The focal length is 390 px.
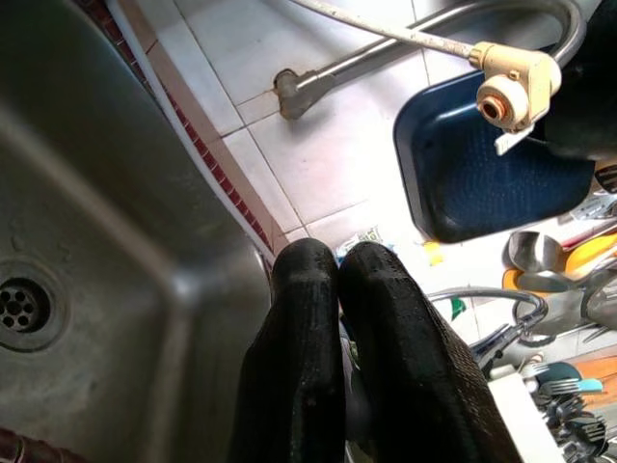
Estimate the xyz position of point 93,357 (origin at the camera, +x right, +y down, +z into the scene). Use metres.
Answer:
(-0.222, 0.128, 0.392)

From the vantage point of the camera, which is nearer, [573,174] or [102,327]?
[102,327]

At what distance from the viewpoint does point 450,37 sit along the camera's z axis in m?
0.442

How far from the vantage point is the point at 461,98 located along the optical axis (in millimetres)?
471

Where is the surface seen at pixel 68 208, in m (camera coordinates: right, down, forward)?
(-0.259, -0.025, 0.410)

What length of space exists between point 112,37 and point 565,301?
84.1cm

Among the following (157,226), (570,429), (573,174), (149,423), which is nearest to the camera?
(149,423)

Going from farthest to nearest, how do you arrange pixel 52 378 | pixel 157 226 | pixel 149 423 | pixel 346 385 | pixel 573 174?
pixel 573 174 → pixel 157 226 → pixel 149 423 → pixel 52 378 → pixel 346 385

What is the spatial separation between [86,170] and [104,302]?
145 mm

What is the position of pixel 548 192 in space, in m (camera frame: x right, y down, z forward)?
(0.351, -0.059, 0.564)

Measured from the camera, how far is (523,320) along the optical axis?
1.868ft

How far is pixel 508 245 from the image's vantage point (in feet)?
2.238

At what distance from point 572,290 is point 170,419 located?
72.1cm

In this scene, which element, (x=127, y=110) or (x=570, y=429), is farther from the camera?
(x=570, y=429)

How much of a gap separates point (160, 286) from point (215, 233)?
10.3cm

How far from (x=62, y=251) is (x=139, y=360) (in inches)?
5.79

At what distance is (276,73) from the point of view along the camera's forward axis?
455 millimetres

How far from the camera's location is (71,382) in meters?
0.361

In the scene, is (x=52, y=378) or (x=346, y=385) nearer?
(x=346, y=385)

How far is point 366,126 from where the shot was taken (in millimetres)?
515

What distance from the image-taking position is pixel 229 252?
50.3cm

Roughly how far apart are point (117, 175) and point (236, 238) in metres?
0.156

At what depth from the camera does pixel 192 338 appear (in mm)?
488
